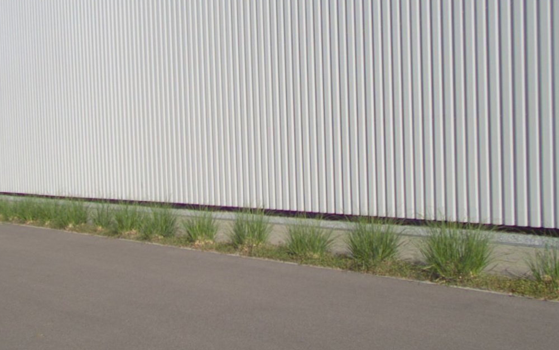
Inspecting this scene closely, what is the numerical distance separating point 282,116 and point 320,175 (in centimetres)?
124

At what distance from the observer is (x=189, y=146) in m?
11.0

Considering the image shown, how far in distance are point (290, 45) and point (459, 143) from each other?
3205 mm

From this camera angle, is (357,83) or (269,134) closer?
(357,83)

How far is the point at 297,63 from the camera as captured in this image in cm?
942

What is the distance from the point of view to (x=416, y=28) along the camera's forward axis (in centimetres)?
824

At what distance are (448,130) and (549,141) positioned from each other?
1.24 metres

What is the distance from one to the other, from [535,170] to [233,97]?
16.9ft

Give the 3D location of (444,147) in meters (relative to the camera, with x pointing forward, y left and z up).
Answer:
(8.10, -2.28, 0.38)

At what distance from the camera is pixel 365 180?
8.82 meters

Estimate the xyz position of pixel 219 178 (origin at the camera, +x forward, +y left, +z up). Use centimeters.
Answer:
(1065, 116, -7)

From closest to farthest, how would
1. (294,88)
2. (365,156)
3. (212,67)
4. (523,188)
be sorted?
(523,188) < (365,156) < (294,88) < (212,67)

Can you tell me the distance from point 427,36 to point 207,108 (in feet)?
14.5

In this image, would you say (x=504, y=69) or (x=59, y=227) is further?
(x=59, y=227)

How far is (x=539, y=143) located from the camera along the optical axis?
7378mm

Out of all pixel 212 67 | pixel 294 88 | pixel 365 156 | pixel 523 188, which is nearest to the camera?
pixel 523 188

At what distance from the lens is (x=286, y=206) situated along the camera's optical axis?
9745mm

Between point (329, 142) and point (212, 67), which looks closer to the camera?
point (329, 142)

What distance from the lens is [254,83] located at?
9.99 m

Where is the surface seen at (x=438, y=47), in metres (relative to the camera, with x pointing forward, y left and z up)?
(8.04, -2.20, 1.74)

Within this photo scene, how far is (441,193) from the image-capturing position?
816 cm

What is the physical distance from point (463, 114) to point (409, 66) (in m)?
1.02

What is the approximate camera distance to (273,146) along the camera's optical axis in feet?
32.3
